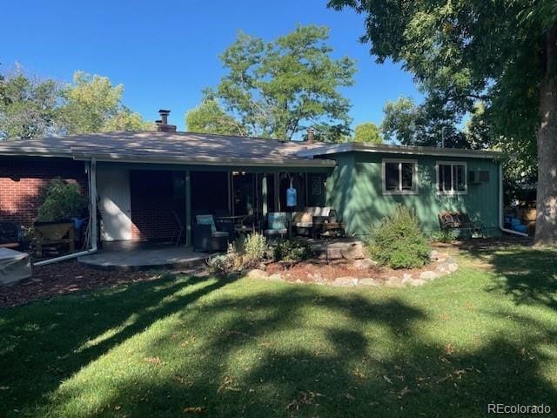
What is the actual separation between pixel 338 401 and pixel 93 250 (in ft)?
25.2

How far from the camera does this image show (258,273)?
23.2ft

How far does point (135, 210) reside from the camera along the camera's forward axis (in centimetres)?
1253

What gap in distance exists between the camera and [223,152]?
12164 millimetres

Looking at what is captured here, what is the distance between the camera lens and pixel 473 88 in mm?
19359

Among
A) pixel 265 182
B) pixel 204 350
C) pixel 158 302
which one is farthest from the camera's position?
pixel 265 182

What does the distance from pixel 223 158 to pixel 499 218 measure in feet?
32.8

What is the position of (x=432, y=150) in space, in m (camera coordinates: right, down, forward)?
(4.61, -1.75, 13.19)

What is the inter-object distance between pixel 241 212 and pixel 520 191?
36.7ft

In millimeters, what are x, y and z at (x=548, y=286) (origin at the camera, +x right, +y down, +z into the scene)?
(3897, 1111, 6367)

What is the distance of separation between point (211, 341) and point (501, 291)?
4.20 meters

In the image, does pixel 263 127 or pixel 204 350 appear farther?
pixel 263 127

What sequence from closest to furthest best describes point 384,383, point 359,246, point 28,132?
point 384,383 → point 359,246 → point 28,132

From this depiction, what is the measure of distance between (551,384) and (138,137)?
42.2ft

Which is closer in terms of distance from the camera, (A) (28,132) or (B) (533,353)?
(B) (533,353)

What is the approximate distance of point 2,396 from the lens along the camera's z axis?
3.18 metres

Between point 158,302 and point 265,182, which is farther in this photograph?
point 265,182

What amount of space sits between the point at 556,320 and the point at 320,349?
278 centimetres

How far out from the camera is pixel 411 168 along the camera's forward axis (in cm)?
1336

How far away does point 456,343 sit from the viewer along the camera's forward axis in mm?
4168

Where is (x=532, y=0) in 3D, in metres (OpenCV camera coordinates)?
(4.17, -3.43, 7.26)

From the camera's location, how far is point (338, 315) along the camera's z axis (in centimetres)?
504

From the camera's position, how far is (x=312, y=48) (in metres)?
34.4
